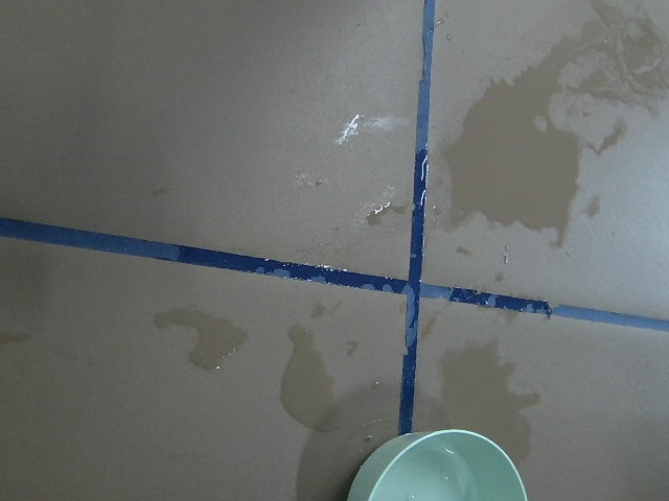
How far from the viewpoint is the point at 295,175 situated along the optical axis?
31.7cm

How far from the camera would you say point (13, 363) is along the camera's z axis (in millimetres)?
245

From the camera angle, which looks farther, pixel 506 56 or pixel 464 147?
pixel 506 56

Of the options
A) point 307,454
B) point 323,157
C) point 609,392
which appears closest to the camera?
point 307,454

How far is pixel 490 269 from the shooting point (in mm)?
369

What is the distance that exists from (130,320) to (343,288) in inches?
5.14

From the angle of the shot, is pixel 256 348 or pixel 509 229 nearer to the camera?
pixel 256 348

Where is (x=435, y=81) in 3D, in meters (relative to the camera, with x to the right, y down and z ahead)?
(0.077, -0.131, 0.372)

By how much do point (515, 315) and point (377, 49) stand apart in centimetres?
22.5

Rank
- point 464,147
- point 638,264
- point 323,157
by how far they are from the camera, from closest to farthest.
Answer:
point 323,157 → point 464,147 → point 638,264

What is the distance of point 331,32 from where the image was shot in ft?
1.12

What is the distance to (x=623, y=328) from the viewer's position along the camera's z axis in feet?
1.37

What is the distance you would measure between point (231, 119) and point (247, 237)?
7.5 centimetres

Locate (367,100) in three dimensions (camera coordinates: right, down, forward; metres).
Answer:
(0.023, -0.109, 0.346)

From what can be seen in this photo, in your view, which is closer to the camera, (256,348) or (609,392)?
(256,348)

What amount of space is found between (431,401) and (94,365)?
21.3cm

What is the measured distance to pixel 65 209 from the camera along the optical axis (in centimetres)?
26.3

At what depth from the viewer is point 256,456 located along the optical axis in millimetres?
286

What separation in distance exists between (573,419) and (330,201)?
0.848ft

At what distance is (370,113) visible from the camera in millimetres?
346

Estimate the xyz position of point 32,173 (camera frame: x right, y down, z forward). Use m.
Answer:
(-0.161, -0.043, 0.259)

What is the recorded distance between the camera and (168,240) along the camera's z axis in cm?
28.2

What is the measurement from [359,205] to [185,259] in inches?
4.74
